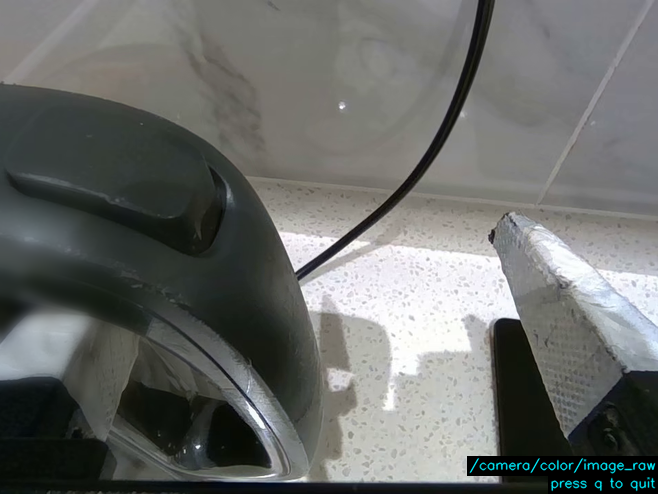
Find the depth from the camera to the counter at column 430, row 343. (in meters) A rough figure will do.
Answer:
0.31 m
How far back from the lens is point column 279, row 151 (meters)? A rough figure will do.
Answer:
0.31 m
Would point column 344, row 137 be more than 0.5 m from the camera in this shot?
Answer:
no
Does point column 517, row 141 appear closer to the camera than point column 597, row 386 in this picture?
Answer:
no
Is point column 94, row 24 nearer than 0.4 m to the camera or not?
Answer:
yes
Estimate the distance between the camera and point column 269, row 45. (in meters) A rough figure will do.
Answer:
0.25 m
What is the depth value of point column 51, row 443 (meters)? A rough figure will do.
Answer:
0.06 m
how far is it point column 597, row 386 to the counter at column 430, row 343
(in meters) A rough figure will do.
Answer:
0.23 m
